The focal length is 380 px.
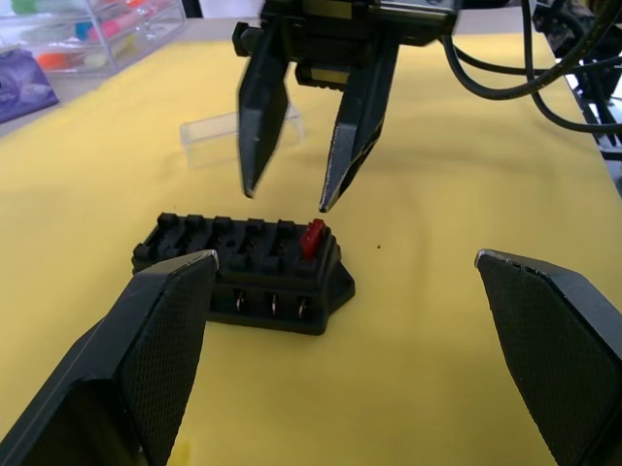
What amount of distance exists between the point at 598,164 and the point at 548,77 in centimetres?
10.5

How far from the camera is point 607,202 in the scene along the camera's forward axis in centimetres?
21.5

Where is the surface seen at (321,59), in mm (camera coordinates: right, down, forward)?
(5, -79, 174)

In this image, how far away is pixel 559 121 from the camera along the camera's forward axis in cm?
27.8

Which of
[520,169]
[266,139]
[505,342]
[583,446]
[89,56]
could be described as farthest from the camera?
[89,56]

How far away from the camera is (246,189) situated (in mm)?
155

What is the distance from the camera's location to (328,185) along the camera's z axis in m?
0.143

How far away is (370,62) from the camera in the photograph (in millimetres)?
154

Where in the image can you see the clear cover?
[228, 136]

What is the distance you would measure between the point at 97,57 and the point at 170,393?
1.982 feet

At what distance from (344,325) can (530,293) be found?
99 millimetres

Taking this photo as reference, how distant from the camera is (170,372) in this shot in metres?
0.071

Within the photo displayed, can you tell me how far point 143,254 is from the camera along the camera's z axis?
0.174 m

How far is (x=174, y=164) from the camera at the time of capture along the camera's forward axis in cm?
29.3

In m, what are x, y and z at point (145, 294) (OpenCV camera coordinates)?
(-0.031, 0.012, 0.070)

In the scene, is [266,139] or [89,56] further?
[89,56]

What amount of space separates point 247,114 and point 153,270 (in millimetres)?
87

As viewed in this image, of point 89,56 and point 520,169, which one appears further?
point 89,56
